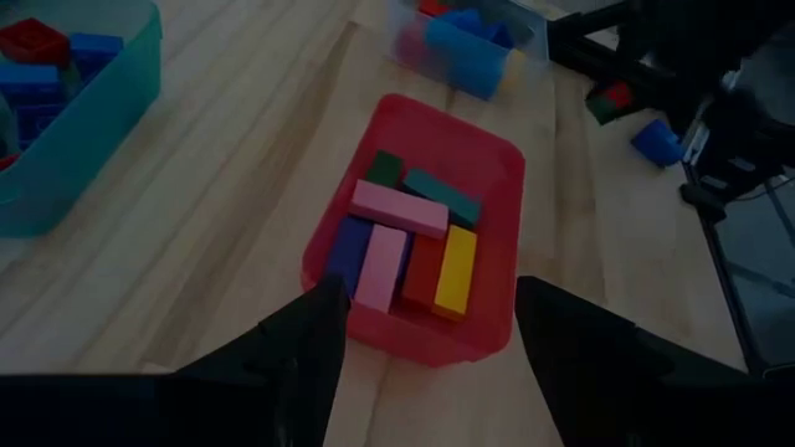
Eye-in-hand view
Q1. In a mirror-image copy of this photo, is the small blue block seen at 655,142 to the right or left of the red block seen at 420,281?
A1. Left.

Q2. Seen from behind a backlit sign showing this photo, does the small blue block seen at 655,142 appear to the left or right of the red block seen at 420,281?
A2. Left.

